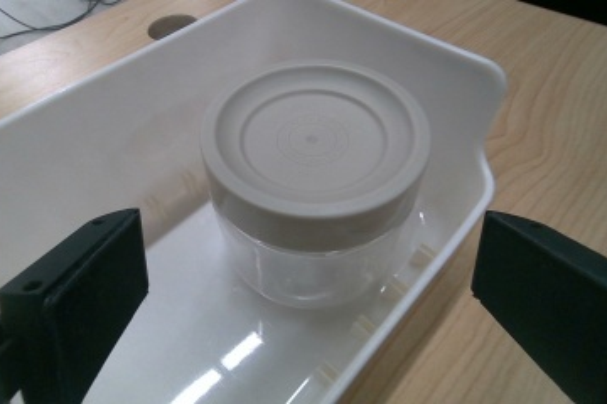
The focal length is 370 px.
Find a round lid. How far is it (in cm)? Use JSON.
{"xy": [316, 132], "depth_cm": 13.2}
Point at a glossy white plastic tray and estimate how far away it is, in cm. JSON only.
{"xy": [90, 155], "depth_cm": 16.3}
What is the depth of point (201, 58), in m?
0.178
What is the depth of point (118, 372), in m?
0.167
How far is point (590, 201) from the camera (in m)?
0.212
